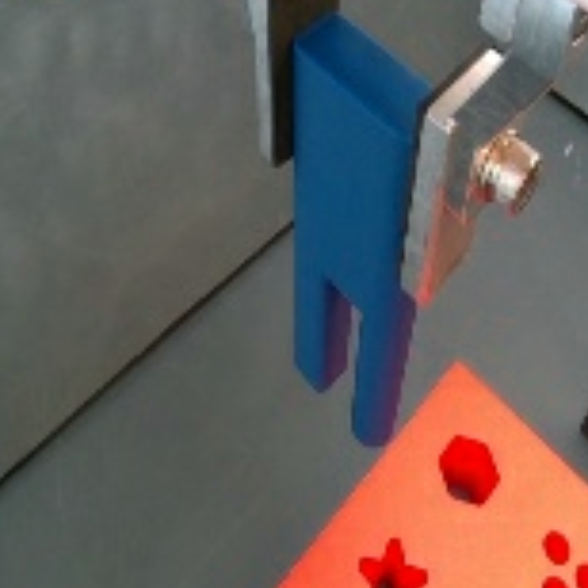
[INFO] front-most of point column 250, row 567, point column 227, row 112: point column 250, row 567
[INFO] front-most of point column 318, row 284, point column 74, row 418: point column 318, row 284
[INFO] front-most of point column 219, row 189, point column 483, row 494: point column 483, row 494
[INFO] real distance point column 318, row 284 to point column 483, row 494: 24.1 centimeters
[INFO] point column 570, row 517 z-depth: 33.0 centimeters
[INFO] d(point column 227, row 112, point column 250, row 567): 25.7 centimeters
